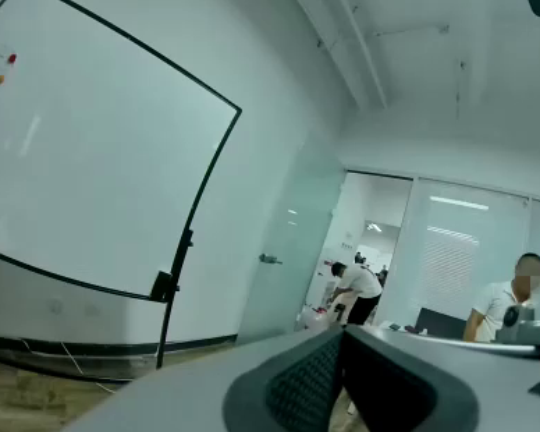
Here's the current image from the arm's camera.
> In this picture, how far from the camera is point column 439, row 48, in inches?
Roughly 56 inches
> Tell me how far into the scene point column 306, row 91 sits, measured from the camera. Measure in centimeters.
Roughly 221 centimeters
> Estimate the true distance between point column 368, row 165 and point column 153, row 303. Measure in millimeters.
Roughly 2625 millimeters
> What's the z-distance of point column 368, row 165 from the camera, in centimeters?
Roughly 239 centimeters
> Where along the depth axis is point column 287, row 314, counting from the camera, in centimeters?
Roughly 237 centimeters
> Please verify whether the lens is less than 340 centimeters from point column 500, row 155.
Yes
